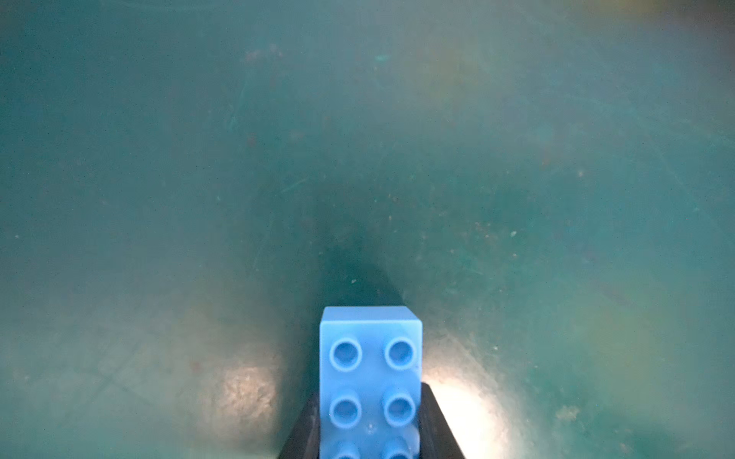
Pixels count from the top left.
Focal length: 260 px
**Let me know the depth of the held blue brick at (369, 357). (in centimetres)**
8.1 cm.

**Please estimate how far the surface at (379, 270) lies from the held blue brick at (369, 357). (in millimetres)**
30 mm.

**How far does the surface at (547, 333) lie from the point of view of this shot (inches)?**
4.1 in.

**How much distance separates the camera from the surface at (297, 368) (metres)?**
0.098 m.

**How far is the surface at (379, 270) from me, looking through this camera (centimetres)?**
9.8 cm.

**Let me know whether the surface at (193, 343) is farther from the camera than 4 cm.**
Yes.

